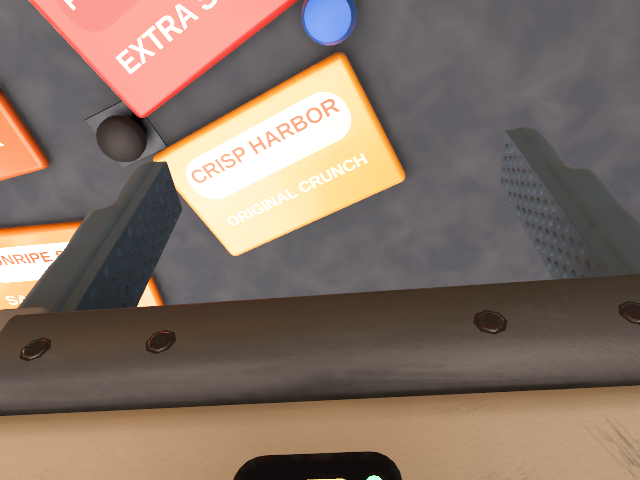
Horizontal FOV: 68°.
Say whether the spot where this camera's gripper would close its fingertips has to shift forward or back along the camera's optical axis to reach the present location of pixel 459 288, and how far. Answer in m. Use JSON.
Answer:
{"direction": "back", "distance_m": 0.085}

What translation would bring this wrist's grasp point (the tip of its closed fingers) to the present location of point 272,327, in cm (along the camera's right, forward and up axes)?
(-1.2, -8.8, -3.7)

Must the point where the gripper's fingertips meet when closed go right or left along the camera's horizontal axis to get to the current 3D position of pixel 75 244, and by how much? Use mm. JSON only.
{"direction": "left", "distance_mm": 68}

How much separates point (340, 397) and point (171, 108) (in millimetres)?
427

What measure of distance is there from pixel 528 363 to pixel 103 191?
1.659ft

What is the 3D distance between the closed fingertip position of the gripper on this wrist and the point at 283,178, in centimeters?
30.8

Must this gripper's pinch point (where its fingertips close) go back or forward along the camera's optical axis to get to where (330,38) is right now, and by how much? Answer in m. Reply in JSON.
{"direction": "forward", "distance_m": 0.207}

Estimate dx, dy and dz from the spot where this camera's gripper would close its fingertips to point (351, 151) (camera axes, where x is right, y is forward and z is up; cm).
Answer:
(2.5, 28.4, 6.0)

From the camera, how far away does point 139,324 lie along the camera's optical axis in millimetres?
78

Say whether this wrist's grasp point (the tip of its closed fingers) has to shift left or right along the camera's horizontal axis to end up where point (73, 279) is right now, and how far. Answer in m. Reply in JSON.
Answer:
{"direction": "left", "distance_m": 0.062}

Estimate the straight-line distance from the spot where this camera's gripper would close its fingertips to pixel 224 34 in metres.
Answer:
0.28

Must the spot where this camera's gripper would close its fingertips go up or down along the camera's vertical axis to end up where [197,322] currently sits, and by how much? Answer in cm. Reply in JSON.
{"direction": "down", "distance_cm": 3.7}

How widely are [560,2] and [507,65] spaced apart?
0.06 m

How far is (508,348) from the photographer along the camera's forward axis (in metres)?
0.07

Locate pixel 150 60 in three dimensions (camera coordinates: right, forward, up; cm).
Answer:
(-14.3, 40.1, 15.1)

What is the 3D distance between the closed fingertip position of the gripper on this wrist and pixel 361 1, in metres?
0.28

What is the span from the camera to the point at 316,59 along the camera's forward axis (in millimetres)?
412

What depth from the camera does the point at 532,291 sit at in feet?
0.24

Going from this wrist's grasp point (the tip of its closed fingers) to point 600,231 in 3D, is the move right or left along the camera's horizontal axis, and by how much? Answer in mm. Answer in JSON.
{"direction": "right", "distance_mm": 57}

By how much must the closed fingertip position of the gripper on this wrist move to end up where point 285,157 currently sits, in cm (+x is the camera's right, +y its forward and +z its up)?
(-3.7, 28.9, 5.5)
